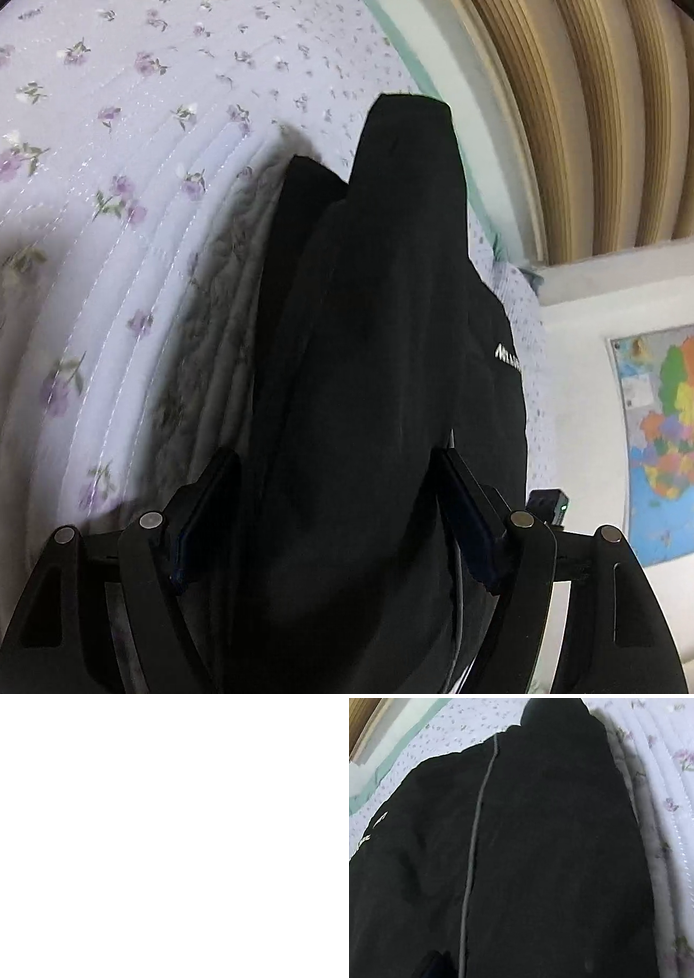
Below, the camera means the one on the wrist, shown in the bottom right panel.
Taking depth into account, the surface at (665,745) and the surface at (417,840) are 179 mm apart.
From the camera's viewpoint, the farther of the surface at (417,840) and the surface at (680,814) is the surface at (417,840).
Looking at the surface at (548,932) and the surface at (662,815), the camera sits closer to the surface at (548,932).
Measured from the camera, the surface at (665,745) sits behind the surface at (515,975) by 57 mm.
